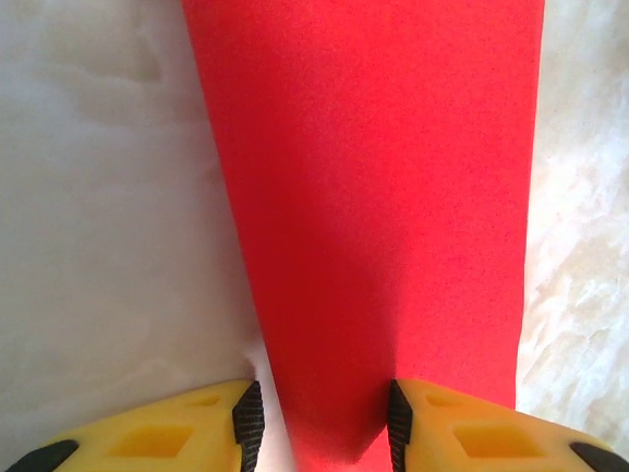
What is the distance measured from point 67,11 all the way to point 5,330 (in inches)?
1.83

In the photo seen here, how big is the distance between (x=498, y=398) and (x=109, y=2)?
0.523ft

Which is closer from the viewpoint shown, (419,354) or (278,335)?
(278,335)

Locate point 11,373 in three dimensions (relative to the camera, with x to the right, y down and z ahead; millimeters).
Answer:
(-47, 21, 66)

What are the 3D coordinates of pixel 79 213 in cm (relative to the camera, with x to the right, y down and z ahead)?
(-3.5, -0.3, 6.5)

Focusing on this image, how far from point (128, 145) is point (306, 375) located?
6.1cm

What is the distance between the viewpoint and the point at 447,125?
3.90 inches

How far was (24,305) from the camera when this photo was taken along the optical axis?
2.53 inches

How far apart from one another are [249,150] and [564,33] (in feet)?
0.313

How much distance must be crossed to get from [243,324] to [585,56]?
12.0 cm

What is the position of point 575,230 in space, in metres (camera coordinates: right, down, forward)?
(0.091, -0.002, 0.148)

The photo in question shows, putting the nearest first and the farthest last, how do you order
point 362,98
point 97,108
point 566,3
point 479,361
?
1. point 97,108
2. point 362,98
3. point 566,3
4. point 479,361

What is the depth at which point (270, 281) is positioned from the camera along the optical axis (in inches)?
3.35

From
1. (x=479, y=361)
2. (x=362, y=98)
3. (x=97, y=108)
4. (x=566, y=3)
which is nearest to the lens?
(x=97, y=108)

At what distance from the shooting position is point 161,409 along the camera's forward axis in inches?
2.93

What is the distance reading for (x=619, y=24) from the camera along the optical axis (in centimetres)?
12.5

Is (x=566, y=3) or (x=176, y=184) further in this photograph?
(x=566, y=3)

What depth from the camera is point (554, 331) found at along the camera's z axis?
0.532ft

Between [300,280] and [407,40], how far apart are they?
53 mm

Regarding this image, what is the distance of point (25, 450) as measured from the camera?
0.231 ft

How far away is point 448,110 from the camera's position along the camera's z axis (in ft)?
0.321

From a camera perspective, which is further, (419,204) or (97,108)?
(419,204)

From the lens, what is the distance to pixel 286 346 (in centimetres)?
9.2
